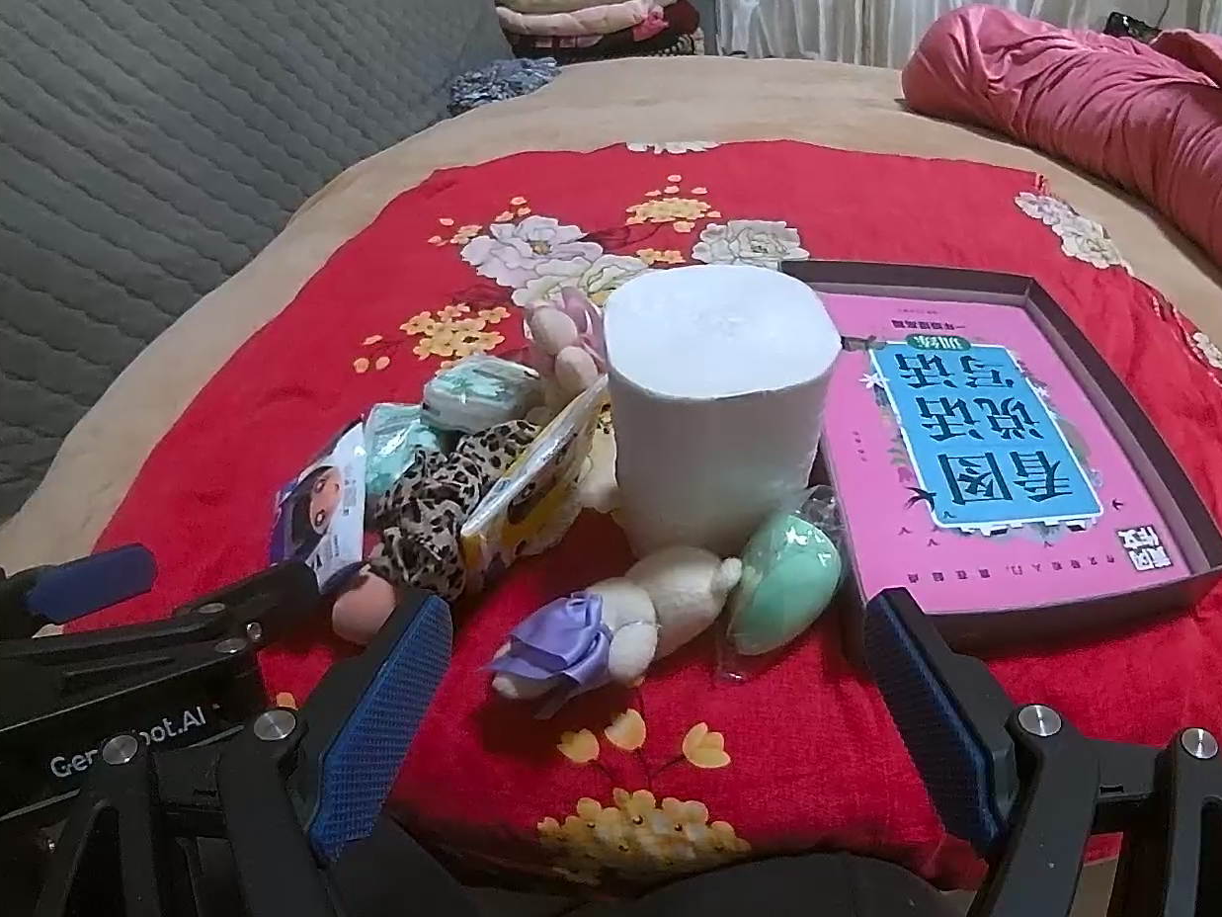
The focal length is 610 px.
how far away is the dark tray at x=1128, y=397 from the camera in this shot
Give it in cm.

About 31.7cm.

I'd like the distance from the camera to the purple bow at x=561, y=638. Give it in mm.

Looks like 211mm.

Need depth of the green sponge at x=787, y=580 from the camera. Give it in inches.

Roughly 9.1in from the viewpoint.

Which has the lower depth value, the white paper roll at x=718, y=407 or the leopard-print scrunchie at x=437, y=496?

The white paper roll is nearer.

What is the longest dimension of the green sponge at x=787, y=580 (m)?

around 0.058m

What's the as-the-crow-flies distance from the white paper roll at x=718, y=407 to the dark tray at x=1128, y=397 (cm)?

Looks like 30.9cm.

